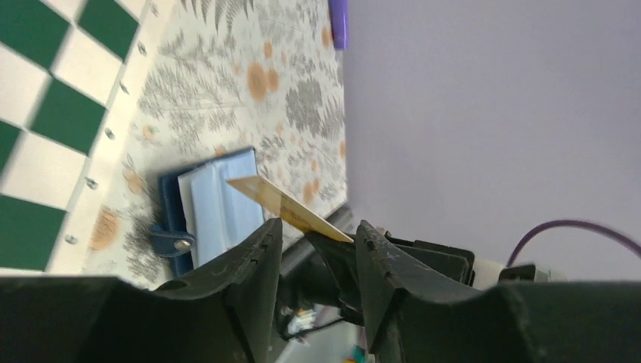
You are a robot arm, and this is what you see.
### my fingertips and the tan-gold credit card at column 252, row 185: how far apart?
I estimate 0.078 metres.

